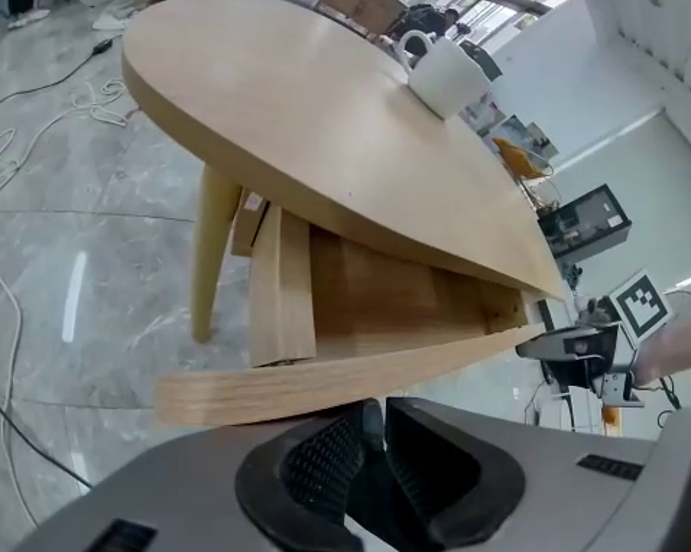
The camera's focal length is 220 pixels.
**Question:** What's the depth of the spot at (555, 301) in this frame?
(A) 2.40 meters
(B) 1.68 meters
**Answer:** B

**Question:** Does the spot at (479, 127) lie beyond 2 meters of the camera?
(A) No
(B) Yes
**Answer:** B

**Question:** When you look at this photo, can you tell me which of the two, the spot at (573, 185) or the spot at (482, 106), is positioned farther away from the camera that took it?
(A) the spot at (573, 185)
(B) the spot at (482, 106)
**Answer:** B

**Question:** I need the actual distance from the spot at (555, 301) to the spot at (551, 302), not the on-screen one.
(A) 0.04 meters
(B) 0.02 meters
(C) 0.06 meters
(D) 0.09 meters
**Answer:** C

